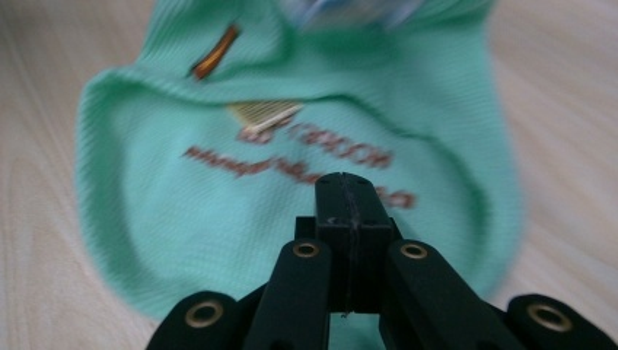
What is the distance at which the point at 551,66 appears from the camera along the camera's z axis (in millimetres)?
145

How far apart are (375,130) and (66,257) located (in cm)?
13.0

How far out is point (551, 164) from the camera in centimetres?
12.4

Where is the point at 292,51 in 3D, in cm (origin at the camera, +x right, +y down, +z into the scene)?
(-0.8, -5.9, 15.2)

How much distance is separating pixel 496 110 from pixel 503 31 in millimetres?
52

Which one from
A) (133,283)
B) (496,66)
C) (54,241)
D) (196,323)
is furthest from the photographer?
(496,66)

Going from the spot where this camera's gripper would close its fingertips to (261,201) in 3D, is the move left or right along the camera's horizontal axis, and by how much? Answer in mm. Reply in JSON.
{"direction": "left", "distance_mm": 24}

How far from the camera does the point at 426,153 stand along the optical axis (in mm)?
119

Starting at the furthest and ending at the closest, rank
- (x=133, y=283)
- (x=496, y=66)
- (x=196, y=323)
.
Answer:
(x=496, y=66) > (x=133, y=283) > (x=196, y=323)

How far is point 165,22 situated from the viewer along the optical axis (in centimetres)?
15.6

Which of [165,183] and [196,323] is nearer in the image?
[196,323]

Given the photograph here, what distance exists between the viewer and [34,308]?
116mm

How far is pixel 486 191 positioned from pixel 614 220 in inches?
1.72

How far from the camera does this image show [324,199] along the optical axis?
0.084 meters

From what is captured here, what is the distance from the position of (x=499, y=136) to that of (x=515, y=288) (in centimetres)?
6.0

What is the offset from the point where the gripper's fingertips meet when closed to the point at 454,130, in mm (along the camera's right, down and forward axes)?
(50, -24, 15)

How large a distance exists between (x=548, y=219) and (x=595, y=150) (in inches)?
1.51

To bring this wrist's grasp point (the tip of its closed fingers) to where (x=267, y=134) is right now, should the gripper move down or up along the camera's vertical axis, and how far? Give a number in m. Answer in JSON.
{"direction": "up", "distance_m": 0.022}

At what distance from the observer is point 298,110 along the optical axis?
0.428 ft

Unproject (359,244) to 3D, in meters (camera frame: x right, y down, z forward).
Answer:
(0.012, 0.016, 0.073)

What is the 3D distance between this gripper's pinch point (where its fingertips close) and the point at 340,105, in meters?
0.037

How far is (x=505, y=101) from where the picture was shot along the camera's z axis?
5.47 inches

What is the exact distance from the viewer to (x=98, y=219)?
0.117 metres

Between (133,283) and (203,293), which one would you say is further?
(133,283)

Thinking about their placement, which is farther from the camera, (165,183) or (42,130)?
(42,130)

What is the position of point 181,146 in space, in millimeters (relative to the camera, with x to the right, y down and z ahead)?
(-49, -11, 122)
